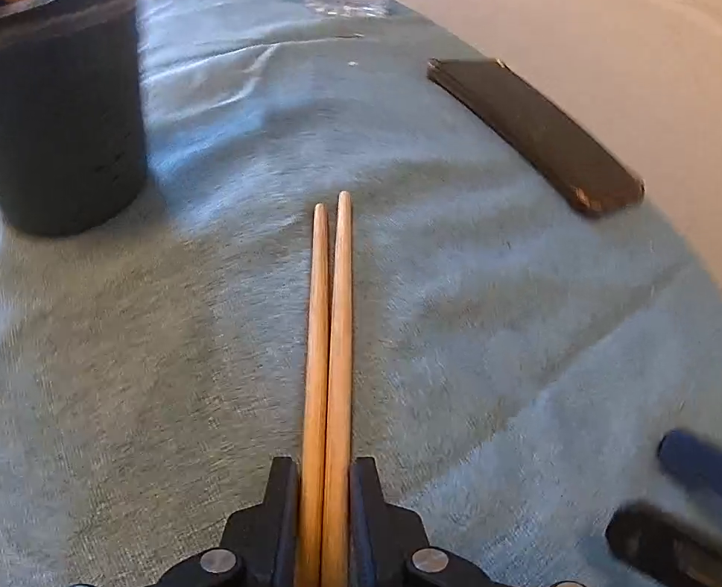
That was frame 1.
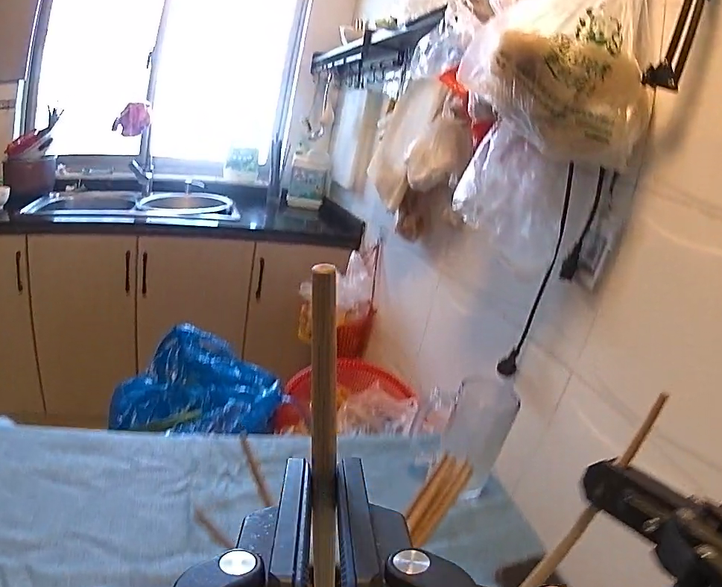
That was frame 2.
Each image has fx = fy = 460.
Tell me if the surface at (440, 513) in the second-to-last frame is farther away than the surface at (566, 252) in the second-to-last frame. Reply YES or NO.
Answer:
NO
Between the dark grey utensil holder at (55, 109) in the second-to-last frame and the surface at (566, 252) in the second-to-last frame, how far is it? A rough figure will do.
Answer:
My estimate is 22 centimeters.
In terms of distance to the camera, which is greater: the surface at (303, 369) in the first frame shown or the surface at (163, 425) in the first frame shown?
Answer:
The surface at (303, 369) in the first frame shown is deeper.
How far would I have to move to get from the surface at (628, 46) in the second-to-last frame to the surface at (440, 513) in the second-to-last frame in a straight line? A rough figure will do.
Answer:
I'd say 46 centimeters.
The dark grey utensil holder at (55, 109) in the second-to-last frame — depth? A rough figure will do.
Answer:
Looks like 12 centimeters.
